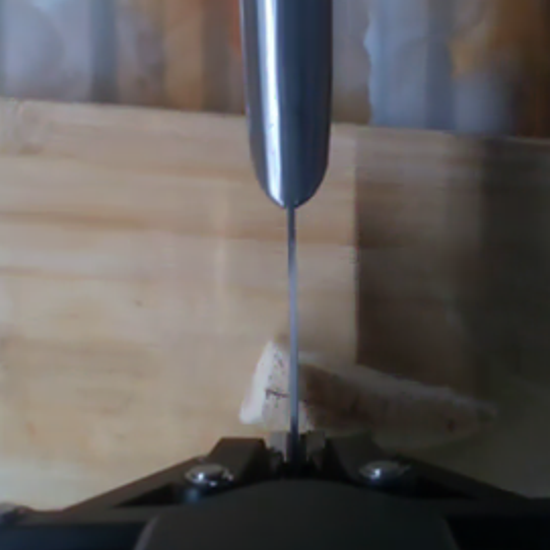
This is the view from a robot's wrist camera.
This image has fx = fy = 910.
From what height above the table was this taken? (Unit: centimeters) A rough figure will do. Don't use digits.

Thirty-two centimetres

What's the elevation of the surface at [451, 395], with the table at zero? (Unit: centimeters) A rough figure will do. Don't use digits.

Two centimetres

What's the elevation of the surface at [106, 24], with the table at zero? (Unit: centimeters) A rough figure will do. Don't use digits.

Zero centimetres

